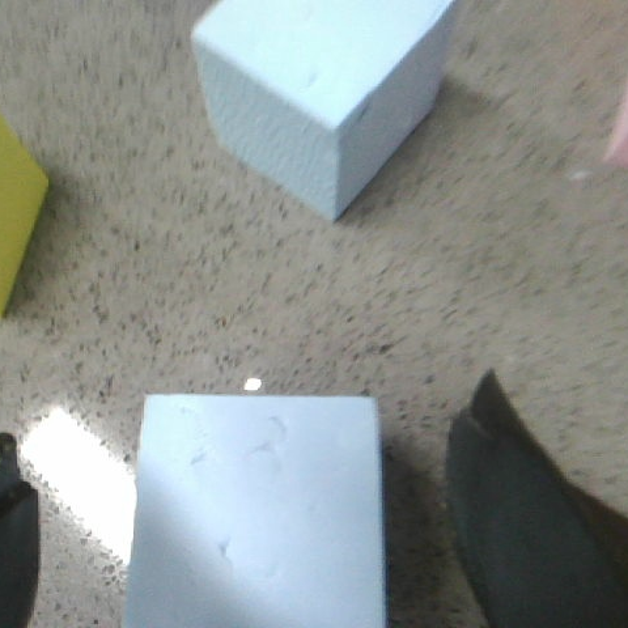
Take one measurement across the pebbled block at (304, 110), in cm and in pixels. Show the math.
Actual size ≈ 8.2 cm
Endpoints: (207, 110), (429, 110)
Apparent size = 429 − 207 = 222 px
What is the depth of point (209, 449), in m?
0.156
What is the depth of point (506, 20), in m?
0.258
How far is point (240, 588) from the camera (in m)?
0.144
